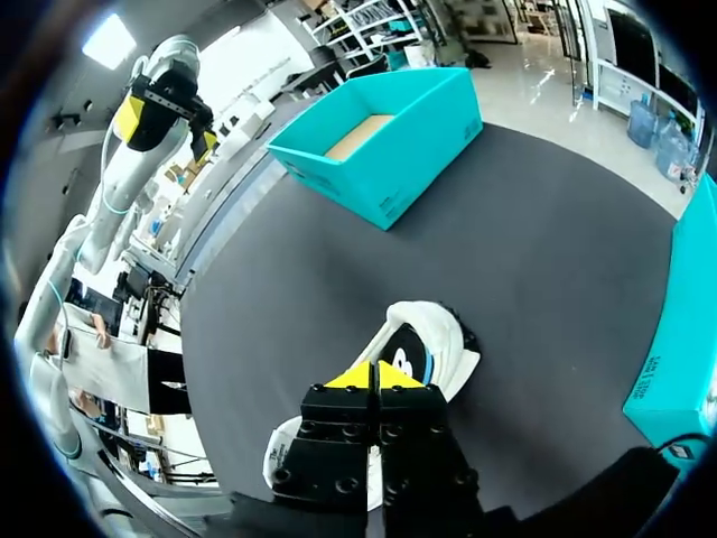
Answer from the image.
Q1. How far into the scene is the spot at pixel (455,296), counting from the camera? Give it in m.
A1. ~0.268 metres.

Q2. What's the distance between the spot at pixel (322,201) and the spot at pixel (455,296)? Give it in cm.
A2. ~34.5 centimetres.

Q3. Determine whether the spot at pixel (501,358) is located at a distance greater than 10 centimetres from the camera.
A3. Yes.

